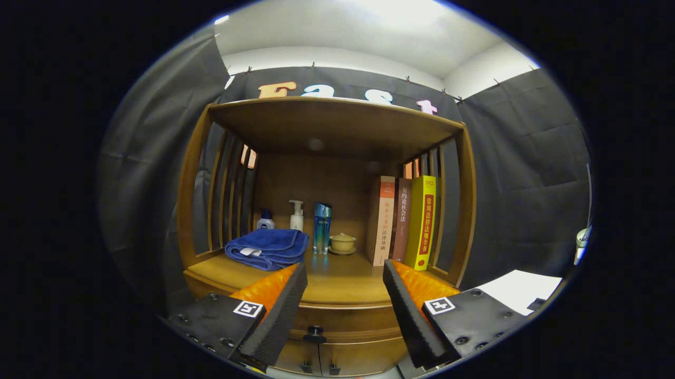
- farther from camera (the small dark-capped jar at [265, 220] vs the shelf roof at [338, 121]): the small dark-capped jar
- which nearer the saucer at [343, 253] or the surface at [411, 233]: the surface at [411, 233]
- closest to lens, the folded blue towel at [268, 247] or the white pump bottle at [297, 215]: the folded blue towel
- the tall blue bottle at [321, 228] z distance from camera: 22.7 inches
- more distant of the surface at [334, 299] / the surface at [397, 103]: the surface at [397, 103]
- camera-to-surface at [229, 239] distance: 17.4 inches
- distance the folded blue towel at [268, 247] to the shelf roof at [338, 121]: 15.3 inches
